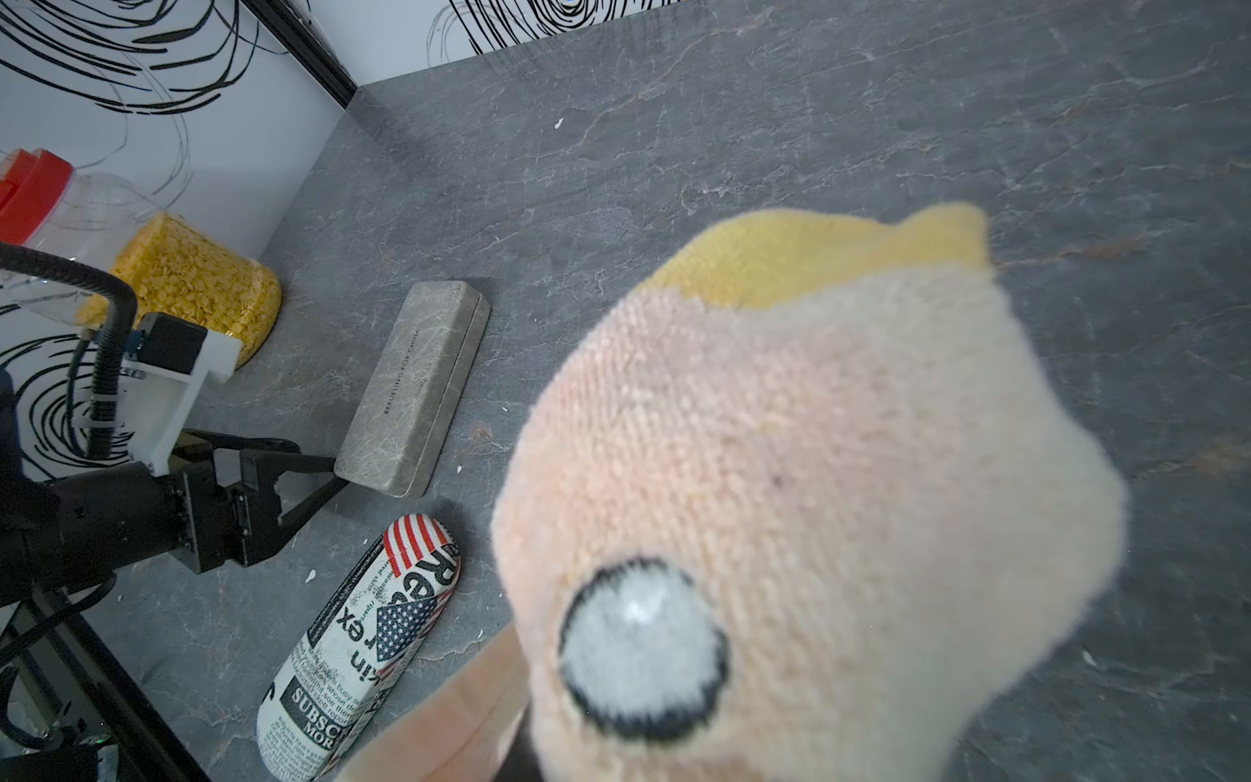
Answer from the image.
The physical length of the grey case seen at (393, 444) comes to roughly 0.162 m.
